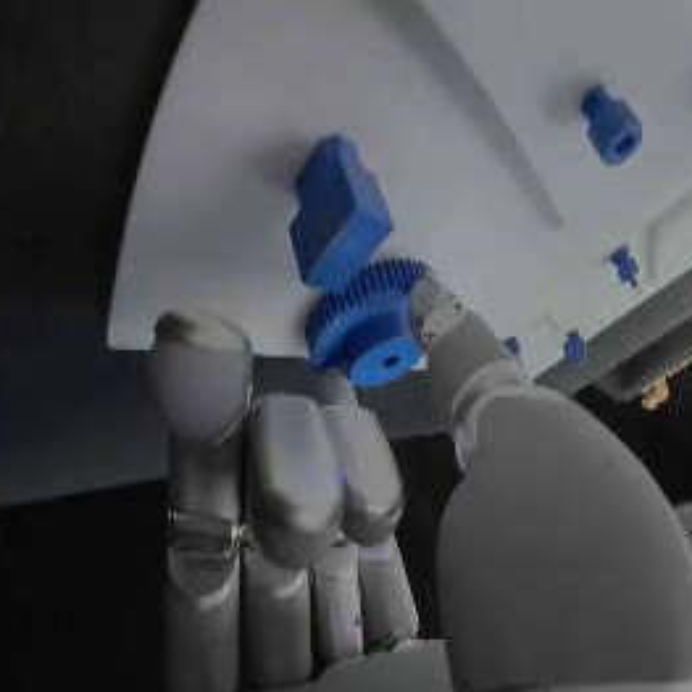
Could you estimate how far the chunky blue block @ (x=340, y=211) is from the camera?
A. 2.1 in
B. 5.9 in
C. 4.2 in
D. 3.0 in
D. 3.0 in
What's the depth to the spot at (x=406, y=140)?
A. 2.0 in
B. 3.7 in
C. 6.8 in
B. 3.7 in
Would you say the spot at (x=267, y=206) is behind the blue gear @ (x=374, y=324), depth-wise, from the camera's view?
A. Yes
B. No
B. No
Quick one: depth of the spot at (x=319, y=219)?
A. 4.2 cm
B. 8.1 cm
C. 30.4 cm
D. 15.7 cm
B. 8.1 cm
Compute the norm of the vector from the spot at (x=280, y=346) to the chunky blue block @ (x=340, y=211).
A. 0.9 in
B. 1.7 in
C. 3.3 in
C. 3.3 in
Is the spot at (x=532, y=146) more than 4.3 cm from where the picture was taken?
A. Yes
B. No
A. Yes
